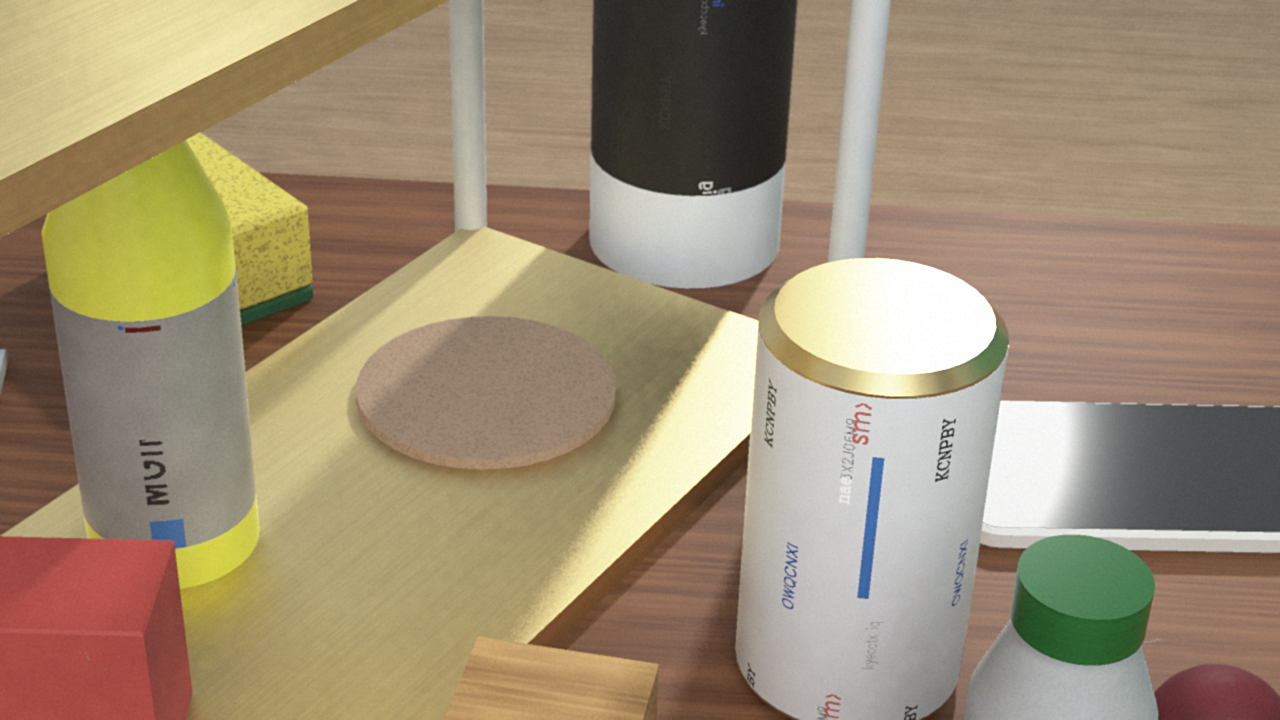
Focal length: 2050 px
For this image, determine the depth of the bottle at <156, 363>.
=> 56.6 cm
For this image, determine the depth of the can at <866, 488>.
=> 52.9 cm
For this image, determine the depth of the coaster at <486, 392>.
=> 69.4 cm
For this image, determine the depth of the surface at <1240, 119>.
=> 262.2 cm
